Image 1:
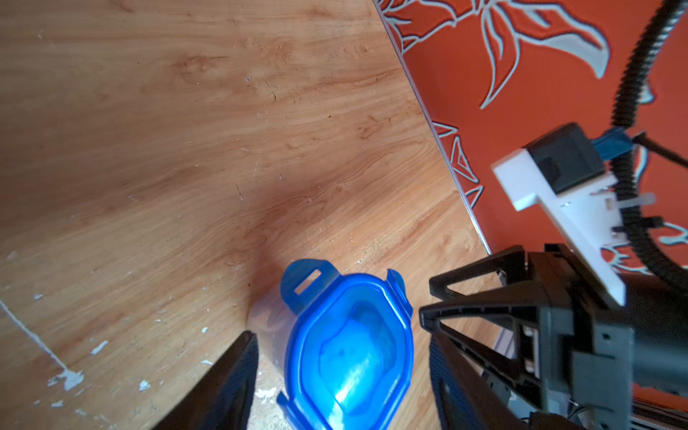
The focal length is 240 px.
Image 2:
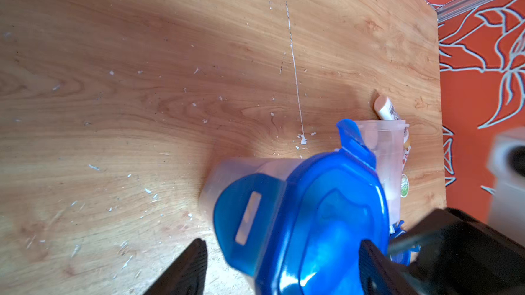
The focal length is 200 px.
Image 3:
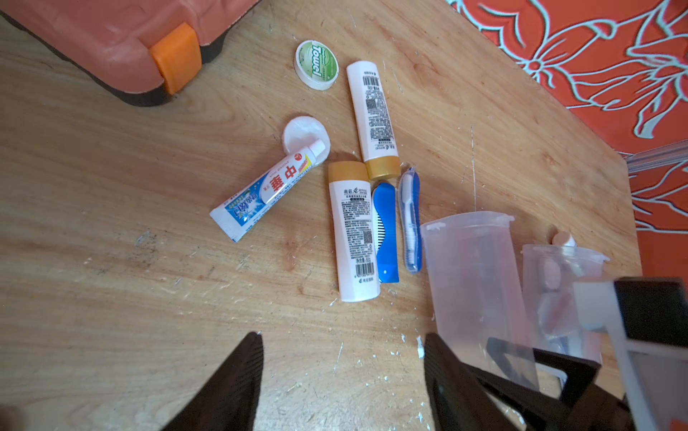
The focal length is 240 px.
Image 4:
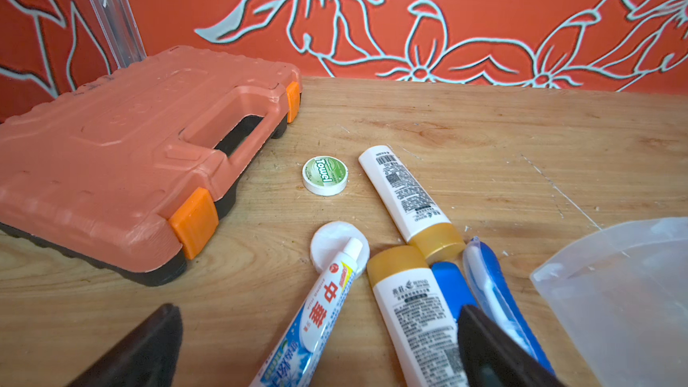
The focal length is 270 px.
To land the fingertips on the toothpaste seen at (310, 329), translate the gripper 8 mm left, 62 mm down and 37 mm forward.
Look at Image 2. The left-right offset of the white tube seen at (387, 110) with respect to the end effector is 184 mm right.
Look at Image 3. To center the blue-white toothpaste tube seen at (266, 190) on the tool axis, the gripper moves 65 mm left and 13 mm up.
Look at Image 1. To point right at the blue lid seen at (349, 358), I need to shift 1 mm right and 55 mm down.
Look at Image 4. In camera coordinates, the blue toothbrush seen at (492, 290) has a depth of 181 mm.
